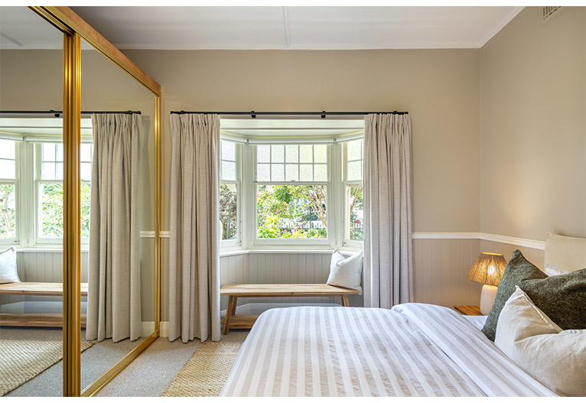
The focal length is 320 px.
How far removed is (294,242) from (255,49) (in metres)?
2.17

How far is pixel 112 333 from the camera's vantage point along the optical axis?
2332 millimetres

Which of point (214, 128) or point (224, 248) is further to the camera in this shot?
point (224, 248)

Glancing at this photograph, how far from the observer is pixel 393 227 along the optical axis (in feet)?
9.89

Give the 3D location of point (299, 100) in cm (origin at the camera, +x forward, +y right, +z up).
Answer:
(314, 6, 98)

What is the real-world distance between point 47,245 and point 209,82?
80.2 inches

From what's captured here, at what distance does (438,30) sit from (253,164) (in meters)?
2.34

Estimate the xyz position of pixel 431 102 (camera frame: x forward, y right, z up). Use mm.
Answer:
(3115, 1337, 950)

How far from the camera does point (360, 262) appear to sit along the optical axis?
331 centimetres

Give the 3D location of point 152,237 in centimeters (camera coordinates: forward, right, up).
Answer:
(301, -130, -33)

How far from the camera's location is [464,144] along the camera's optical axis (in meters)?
3.10

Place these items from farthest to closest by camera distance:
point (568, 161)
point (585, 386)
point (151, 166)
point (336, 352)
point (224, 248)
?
point (224, 248) → point (151, 166) → point (568, 161) → point (336, 352) → point (585, 386)

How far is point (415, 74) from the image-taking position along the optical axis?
3.12 metres

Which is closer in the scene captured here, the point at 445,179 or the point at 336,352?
the point at 336,352

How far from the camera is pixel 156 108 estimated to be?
3.11 m

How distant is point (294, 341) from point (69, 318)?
53.8 inches

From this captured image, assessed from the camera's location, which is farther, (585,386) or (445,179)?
(445,179)

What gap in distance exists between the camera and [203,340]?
2.96m

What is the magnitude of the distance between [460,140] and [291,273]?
2253 millimetres

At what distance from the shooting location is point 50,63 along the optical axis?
1.81 m

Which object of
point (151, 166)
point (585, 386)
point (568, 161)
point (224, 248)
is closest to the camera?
point (585, 386)

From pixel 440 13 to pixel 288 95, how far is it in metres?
1.43

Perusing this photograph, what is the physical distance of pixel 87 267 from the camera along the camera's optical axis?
2066 mm
